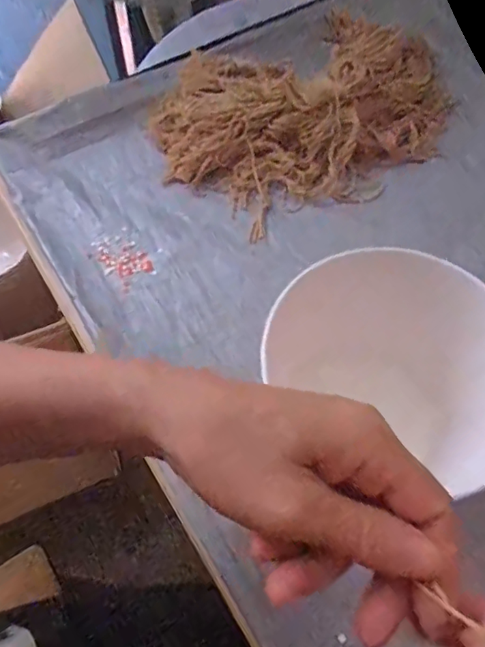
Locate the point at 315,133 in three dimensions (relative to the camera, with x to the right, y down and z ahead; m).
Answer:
(0.080, -0.208, 0.552)

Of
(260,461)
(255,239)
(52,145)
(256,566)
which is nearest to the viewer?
(260,461)

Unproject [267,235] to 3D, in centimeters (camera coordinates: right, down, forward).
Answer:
(2.6, -9.0, 52.0)

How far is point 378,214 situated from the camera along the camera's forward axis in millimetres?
528

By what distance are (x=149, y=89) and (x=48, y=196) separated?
19.1 centimetres

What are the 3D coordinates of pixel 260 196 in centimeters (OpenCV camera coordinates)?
(1.9, -13.5, 53.9)

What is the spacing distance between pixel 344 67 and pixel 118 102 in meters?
0.27

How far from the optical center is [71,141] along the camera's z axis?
574 millimetres

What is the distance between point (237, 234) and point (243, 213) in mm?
27

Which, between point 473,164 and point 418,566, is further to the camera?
point 473,164

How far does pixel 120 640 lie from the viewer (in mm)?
376

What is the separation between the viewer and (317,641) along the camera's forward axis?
35.4 centimetres

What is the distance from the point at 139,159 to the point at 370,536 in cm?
48.3

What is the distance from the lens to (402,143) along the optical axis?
558mm

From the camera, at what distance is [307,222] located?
0.53 m

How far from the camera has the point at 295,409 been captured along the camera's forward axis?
0.20 metres

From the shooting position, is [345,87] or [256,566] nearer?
[256,566]

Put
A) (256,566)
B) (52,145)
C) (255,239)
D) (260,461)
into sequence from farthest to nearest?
(52,145) → (255,239) → (256,566) → (260,461)

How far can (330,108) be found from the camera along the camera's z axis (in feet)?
1.80

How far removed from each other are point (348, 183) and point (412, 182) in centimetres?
6.9

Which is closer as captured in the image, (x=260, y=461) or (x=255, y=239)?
(x=260, y=461)

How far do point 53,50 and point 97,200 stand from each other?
0.56m

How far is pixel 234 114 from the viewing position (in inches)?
21.89
